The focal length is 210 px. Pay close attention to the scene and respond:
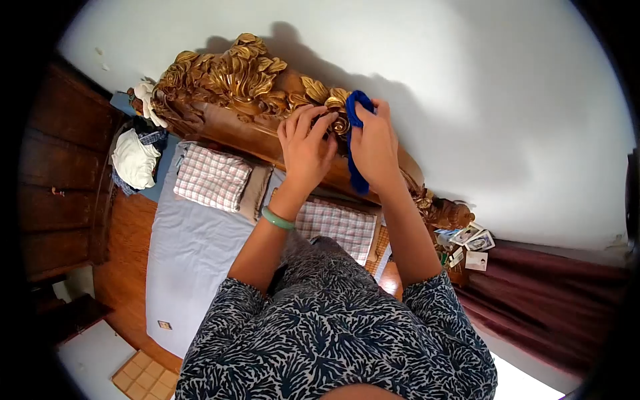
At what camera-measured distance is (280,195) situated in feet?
1.092

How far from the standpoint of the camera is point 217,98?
0.408 meters

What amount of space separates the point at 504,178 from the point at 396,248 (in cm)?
86.2

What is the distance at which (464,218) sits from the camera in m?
0.821

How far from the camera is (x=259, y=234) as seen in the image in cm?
33.4

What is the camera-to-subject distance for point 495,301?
103.8 centimetres

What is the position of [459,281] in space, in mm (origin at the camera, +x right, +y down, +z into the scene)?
(1068, 672, 1335)

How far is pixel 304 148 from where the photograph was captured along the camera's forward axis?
0.992ft

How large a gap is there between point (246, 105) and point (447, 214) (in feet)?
3.263

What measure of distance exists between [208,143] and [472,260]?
2168 millimetres

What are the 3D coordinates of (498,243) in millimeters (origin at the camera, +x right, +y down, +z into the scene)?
(1490, 388, 1314)

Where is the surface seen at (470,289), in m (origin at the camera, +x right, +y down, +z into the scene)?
(1.154, 0.729, 1.254)

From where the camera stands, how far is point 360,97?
302 mm

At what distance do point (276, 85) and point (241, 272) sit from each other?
33.2cm

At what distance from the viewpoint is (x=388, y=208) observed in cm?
29.4

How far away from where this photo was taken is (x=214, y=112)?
105.9cm
